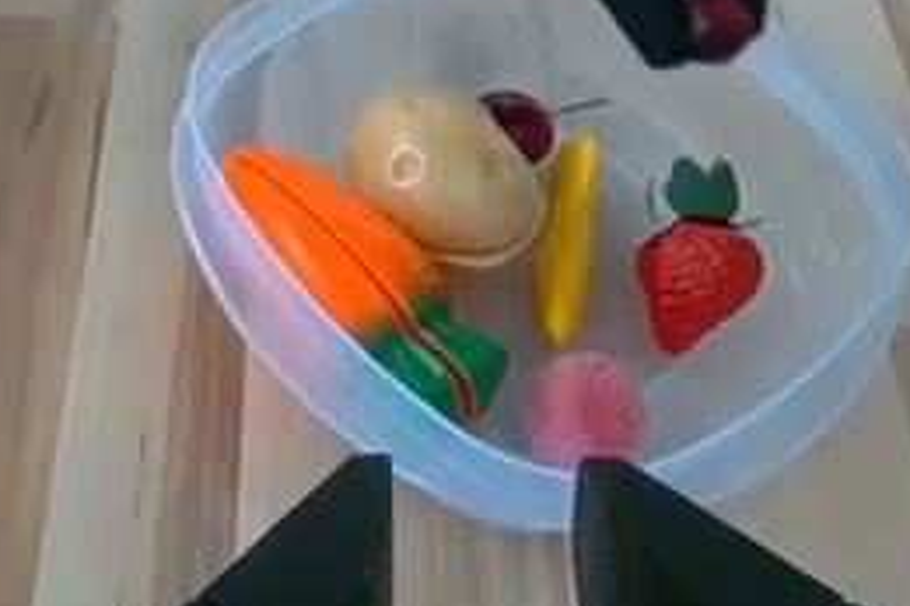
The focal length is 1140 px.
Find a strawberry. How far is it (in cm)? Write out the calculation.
Location: (698, 267)
Endpoints: (639, 272), (744, 231)
Size in pixels = √((744 - 639)² + (272 - 231)²) = 113 px
Actual size ≈ 3.0 cm
Depth = focal length × actual size / size in pixels = 1140 × 3.0 / 113 = 30.3 cm
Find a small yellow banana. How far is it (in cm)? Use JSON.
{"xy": [568, 250], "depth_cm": 31.4}
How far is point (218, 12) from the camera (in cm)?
36.5
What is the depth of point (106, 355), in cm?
29.2
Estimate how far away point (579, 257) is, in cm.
31.4
